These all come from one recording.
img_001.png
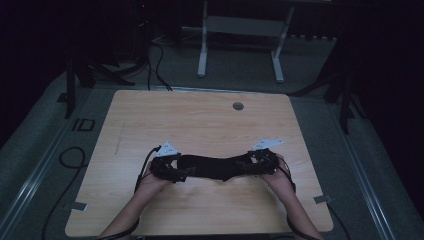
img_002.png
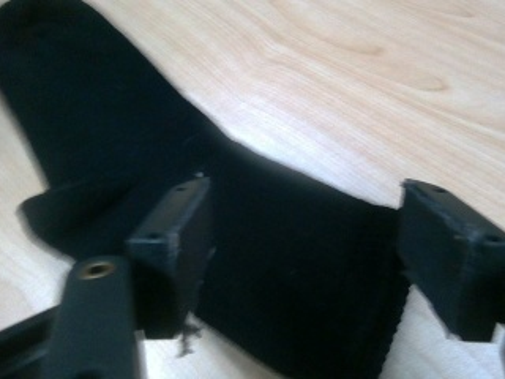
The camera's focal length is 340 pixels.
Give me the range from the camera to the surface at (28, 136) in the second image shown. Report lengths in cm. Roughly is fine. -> 19
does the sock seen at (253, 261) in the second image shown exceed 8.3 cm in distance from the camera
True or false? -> true
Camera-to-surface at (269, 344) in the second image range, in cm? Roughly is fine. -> 10
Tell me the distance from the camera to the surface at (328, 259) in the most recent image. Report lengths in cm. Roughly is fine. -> 12
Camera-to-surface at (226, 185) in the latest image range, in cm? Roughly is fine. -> 15
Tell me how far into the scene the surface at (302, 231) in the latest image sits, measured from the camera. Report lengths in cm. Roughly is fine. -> 13
